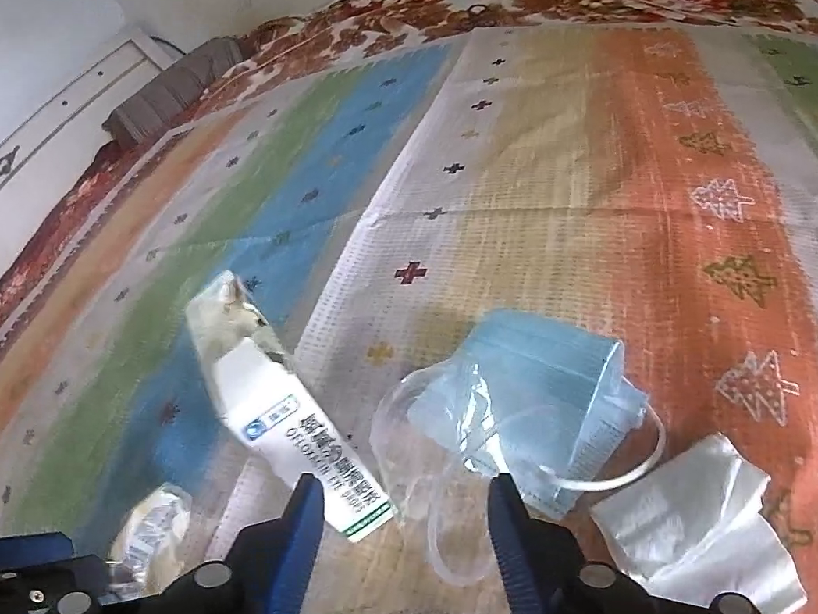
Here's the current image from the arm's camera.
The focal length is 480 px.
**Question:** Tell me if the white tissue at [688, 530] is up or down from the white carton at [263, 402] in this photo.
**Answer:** down

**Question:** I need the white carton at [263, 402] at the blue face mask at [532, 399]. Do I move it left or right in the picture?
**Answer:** right

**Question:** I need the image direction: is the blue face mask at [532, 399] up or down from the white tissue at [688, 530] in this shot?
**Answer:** up

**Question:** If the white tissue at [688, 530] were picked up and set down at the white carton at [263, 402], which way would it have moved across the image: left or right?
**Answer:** left

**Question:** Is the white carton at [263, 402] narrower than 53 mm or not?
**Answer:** yes

